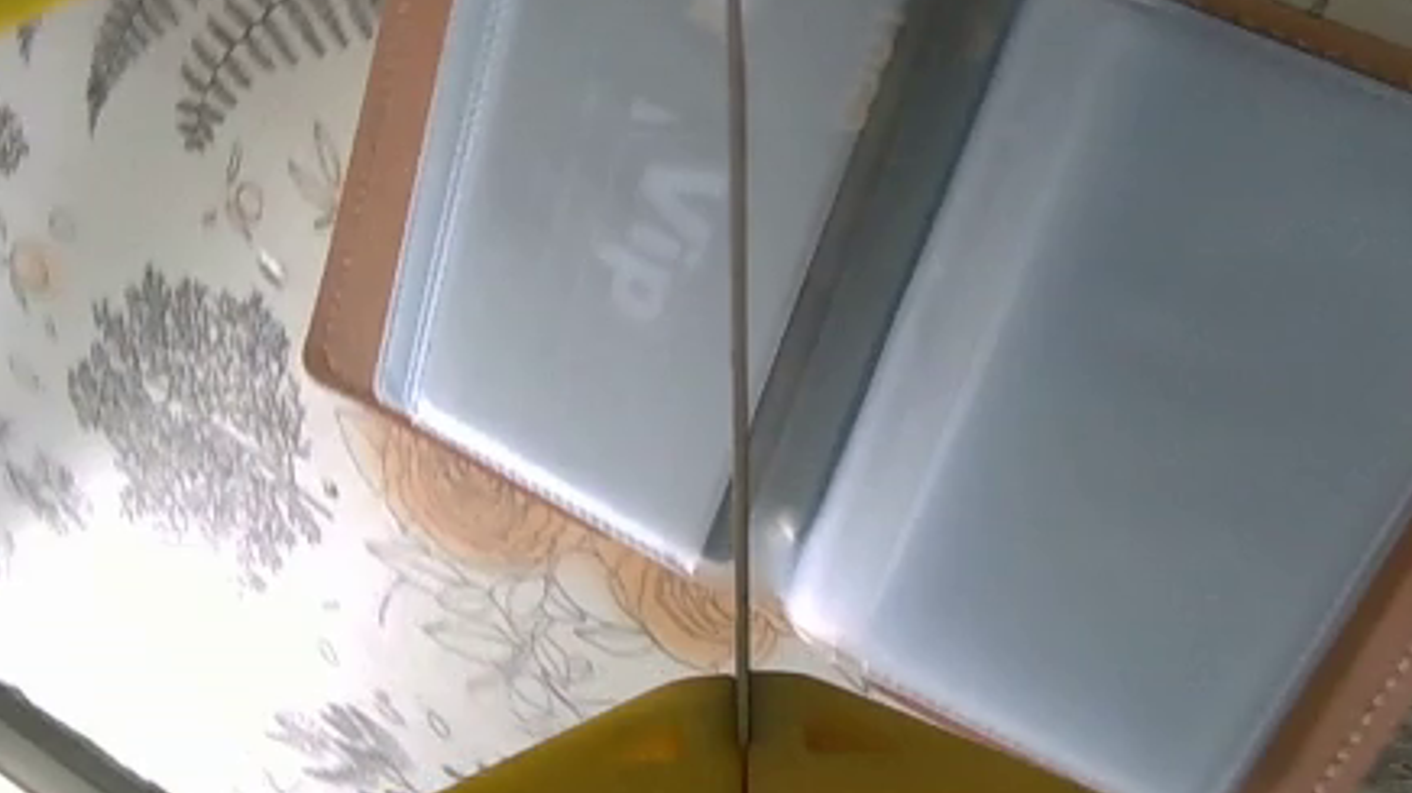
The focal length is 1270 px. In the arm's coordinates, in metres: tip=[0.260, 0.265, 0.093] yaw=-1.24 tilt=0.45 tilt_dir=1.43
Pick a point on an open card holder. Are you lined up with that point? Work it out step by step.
Open card holder: at (1206, 390)
Going straight down, the gripper lands at: (962, 417)
Gap right in the picture ≈ 0.028 m
Gap up in the picture ≈ 0.007 m
Picture right, in the arm's axes = (cos(yaw), sin(yaw)) = (cos(-1.24), sin(-1.24)) = (0.325, -0.946)
Picture up, in the arm's axes = (-sin(yaw), cos(yaw)) = (0.946, 0.325)
Move = gap right × picture right + gap up × picture up = 0.028 × (0.325, -0.946) + 0.007 × (0.946, 0.325) = (0.016, -0.024) m
Target = tip + move = (0.260, 0.265) + (0.016, -0.024) = (0.276, 0.241) m
Distance to move = √(0.016² + (-0.024)²) = 0.029 m
Lined up (within 0.02 m)? 0.029 ≥ 0.02, so no
